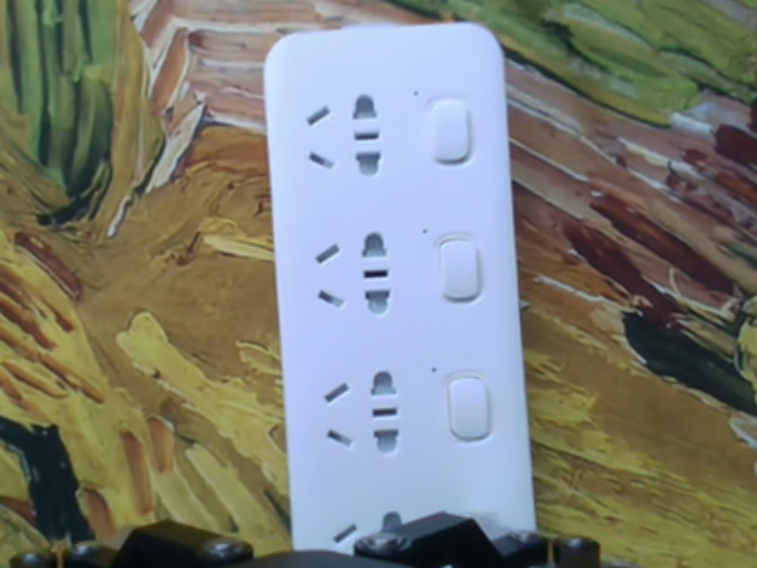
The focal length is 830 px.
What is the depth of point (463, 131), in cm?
25.0
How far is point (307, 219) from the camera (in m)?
0.249
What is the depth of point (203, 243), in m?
0.275
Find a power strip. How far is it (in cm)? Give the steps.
Position in the image: (388, 285)
Endpoints: (277, 294), (517, 277)
Apparent span = √((517 − 277)² + (294 − 277)²) = 241 px
Real span ≈ 7.3 cm
Depth = focal length × real span / apparent span = 830 × 7.3 / 241 = 25.1 cm
